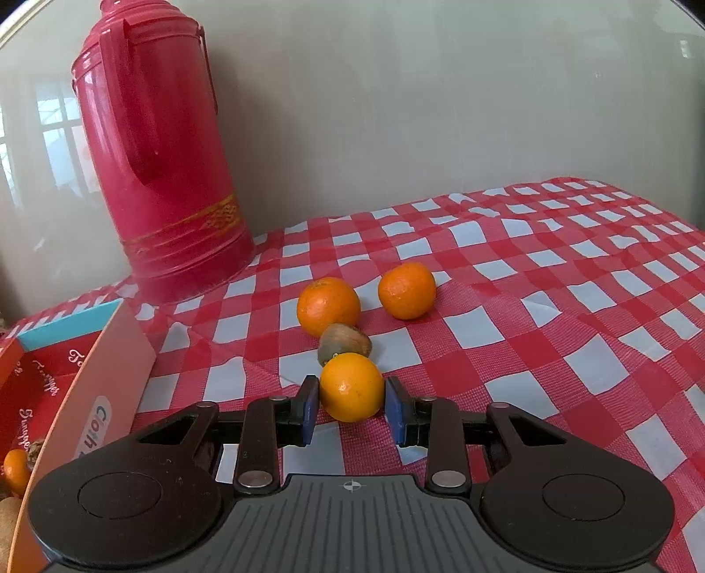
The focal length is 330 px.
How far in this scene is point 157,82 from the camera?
0.199m

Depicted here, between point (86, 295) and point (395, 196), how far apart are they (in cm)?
48.6

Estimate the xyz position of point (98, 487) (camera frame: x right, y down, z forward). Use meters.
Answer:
(-0.053, 0.038, 0.045)

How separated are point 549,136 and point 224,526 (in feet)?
1.925

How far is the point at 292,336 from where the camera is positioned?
0.229m

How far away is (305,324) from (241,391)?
0.192ft

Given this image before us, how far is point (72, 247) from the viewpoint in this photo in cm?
38.5

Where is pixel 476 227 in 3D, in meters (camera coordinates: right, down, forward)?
(0.122, -0.076, 0.301)

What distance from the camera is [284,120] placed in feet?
1.195

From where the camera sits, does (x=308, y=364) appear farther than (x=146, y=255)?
No

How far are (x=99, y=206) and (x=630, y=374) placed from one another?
0.610 meters

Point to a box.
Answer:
(65, 397)

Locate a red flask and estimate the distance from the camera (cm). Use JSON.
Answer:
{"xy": [160, 154], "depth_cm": 23.0}

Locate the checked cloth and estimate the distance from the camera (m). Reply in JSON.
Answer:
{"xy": [551, 335], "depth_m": 0.181}

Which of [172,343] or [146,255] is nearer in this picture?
[172,343]

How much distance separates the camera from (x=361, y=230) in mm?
362

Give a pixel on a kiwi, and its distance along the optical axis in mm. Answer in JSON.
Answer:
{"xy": [344, 343], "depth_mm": 174}

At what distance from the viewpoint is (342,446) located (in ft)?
0.491

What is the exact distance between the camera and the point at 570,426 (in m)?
0.127

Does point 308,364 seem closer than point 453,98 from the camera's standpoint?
Yes

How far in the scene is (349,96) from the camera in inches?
14.14
